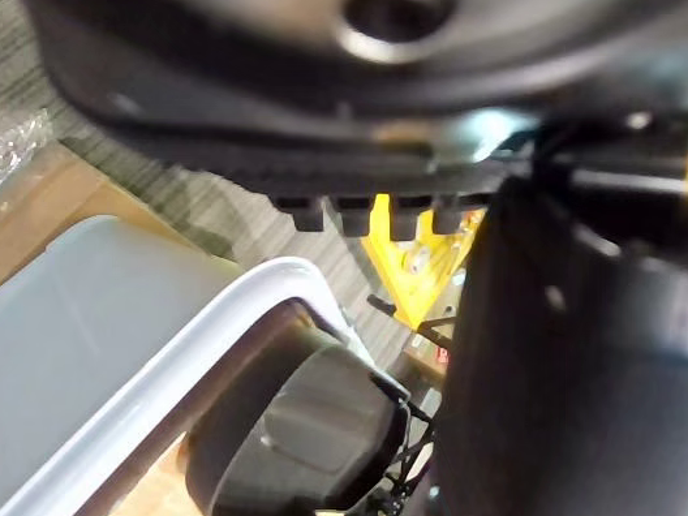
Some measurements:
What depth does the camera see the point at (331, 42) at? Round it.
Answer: About 4 cm.
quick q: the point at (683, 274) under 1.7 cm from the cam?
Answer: No
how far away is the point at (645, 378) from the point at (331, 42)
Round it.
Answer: About 5 cm.
